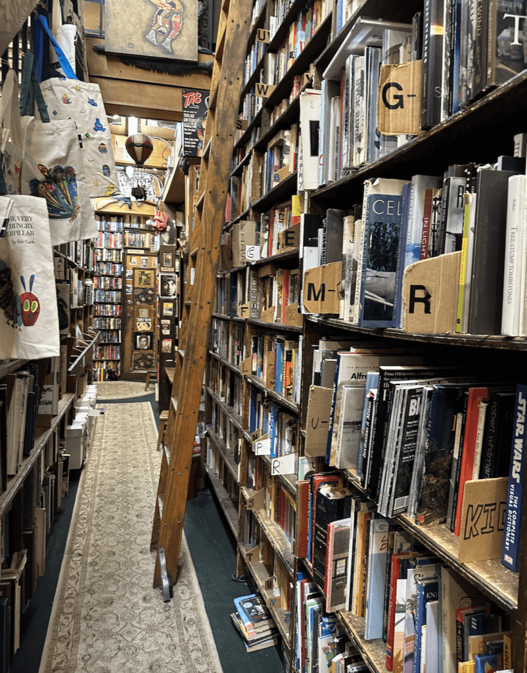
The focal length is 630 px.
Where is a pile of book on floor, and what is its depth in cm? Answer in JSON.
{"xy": [254, 622], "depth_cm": 234.0}
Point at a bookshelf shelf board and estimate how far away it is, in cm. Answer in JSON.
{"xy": [449, 553], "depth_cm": 128.0}
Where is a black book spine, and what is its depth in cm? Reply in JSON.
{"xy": [489, 252], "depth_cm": 118.5}
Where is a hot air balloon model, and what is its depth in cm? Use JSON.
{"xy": [139, 158], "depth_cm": 467.8}
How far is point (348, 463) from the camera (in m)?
1.620
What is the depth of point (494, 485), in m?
1.239
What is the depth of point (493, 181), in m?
1.169
